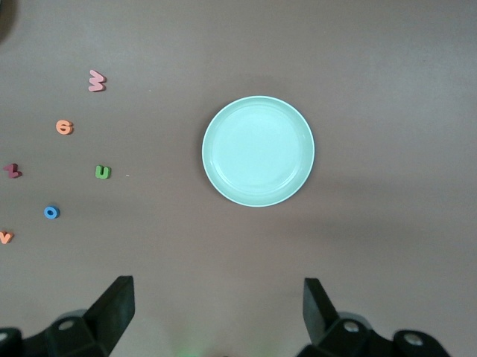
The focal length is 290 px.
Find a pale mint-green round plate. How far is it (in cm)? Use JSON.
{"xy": [257, 145], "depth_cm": 52.6}
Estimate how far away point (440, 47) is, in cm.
48.7
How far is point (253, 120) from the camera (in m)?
0.52
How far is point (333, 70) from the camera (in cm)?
49.7
